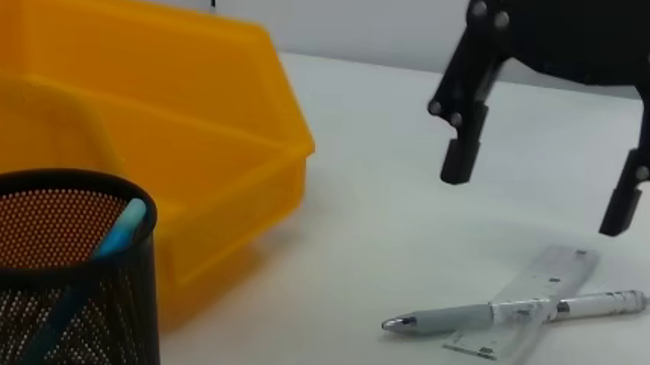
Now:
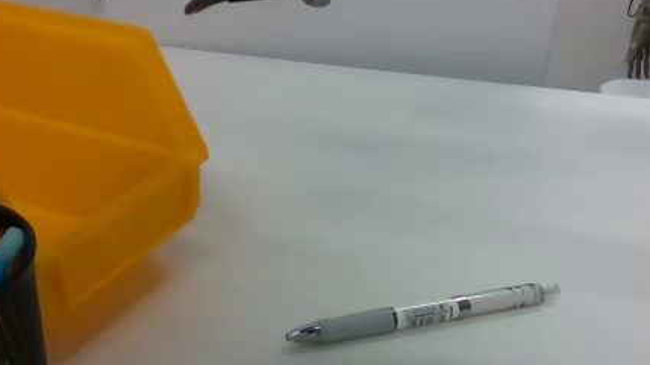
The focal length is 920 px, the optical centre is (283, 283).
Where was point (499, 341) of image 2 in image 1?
[597, 344]
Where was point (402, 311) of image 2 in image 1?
[499, 306]
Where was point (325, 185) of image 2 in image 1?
[425, 186]
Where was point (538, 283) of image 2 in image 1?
[640, 291]
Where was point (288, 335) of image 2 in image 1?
[384, 324]
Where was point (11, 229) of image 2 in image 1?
[133, 200]
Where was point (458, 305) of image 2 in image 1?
[556, 307]
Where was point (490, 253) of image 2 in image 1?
[591, 259]
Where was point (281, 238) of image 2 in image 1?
[380, 234]
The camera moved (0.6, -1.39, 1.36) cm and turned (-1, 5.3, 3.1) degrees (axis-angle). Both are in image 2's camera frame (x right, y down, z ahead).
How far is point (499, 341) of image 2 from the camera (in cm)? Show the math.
Match in image 1: (597, 344)
Lens distortion: small
With the camera's turn undone = (597, 344) rotated by (1, -5.3, -3.1) degrees = (507, 312)
Parallax in y = 312 − 341 = -29 px
Pixels from centre = 312 − 283 = 29 px
Depth = (focal length × move down − pixels from centre × move ahead) ÷ parallax = (920 × (-1.39) − 29 × 1.36) ÷ (-29) = (-1278.8 − 39.44) ÷ (-29) = -1318.24 ÷ (-29) = 45.5 cm
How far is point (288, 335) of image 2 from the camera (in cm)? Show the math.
Match in image 1: (384, 324)
Lens distortion: small
With the camera's turn undone = (384, 324) rotated by (1, -5.3, -3.1) degrees = (300, 305)
Parallax in y = 305 − 335 = -30 px
Pixels from centre = 305 − 283 = 22 px
Depth = (focal length × move down − pixels from centre × move ahead) ÷ parallax = (920 × (-1.39) − 22 × 1.36) ÷ (-30) = (-1278.8 − 29.92) ÷ (-30) = -1308.72 ÷ (-30) = 43.6 cm
